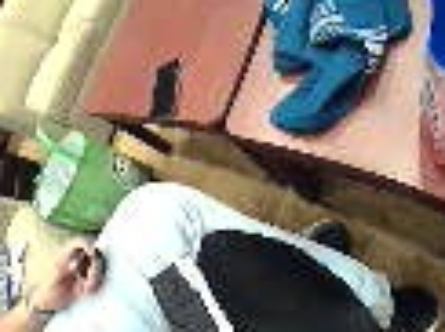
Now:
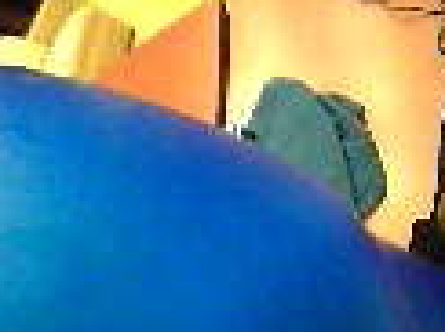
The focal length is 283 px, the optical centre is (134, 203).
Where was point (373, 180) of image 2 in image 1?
[401, 15]
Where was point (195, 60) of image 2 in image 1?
out of view
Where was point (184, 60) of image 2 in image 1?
out of view
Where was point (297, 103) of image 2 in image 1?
out of view
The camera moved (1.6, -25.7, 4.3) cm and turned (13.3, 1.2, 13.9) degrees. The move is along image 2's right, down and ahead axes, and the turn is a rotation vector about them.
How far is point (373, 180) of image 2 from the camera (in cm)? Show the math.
Match in image 1: (401, 15)
Lens distortion: too large to triangulate
Estimated depth ≈ 27.6 cm
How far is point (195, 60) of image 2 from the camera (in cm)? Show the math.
Match in image 1: out of view, so can't triangulate
Estimated depth ≈ 58.5 cm
